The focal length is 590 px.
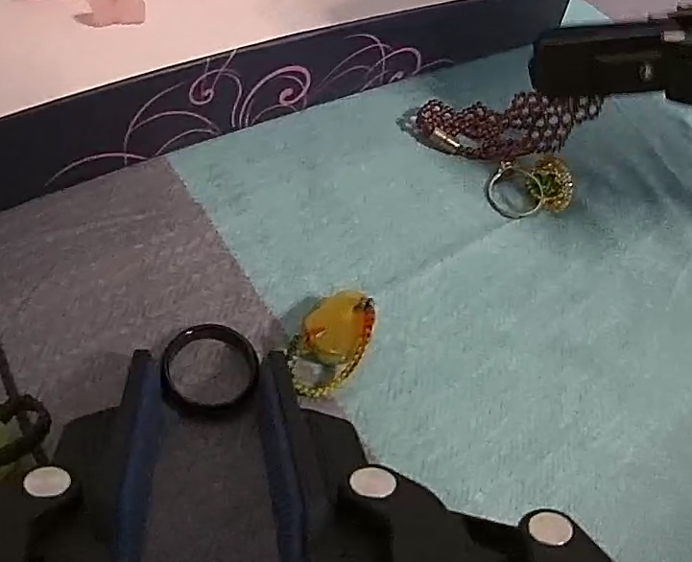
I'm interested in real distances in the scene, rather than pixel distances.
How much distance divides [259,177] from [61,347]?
0.07 meters

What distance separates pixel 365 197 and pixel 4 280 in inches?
4.00

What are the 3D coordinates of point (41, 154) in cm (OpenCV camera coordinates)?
(-7.7, -3.2, 13.4)

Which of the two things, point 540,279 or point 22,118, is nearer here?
point 22,118

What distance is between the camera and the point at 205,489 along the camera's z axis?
0.375ft

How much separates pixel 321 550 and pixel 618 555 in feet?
0.30

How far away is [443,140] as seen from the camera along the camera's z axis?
0.19 m

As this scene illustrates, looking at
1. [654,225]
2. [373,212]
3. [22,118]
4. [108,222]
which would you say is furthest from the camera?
[654,225]

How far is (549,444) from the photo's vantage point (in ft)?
0.45

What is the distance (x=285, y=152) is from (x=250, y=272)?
0.148ft

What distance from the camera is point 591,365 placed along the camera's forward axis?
15.2cm

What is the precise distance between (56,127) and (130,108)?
0.02 metres

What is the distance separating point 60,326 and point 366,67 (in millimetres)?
125

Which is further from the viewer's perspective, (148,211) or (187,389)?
(148,211)

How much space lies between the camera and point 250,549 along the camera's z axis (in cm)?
11.0

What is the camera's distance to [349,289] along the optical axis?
0.15 meters

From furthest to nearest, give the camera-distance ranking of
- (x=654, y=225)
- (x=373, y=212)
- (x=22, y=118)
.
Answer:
(x=654, y=225)
(x=373, y=212)
(x=22, y=118)

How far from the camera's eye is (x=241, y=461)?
0.12 meters

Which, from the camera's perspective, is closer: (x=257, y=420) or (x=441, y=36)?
(x=257, y=420)

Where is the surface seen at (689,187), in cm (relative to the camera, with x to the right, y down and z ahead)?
(14.1, -3.2, 20.7)

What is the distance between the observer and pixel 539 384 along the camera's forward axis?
14.5 cm

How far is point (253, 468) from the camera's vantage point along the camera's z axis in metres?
0.12

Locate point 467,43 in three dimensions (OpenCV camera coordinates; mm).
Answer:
(50, -88, 210)
